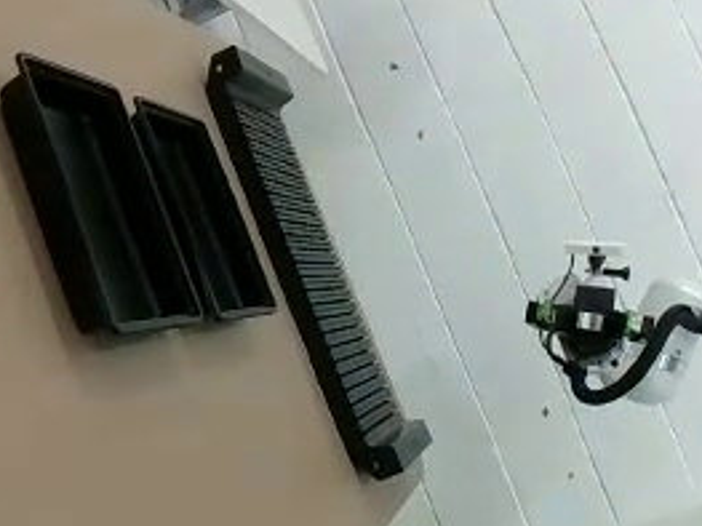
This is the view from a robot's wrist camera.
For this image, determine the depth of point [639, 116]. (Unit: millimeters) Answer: Close to 2075mm.
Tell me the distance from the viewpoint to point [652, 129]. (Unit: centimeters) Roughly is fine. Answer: Estimated at 207cm.
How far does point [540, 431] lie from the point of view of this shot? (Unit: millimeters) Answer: About 2094mm.
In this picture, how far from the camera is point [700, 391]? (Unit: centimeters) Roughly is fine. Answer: Point [700, 391] sits about 199cm away.
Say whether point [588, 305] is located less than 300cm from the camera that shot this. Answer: Yes.
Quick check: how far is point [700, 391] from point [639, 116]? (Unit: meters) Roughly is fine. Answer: Somewhere around 0.62m.
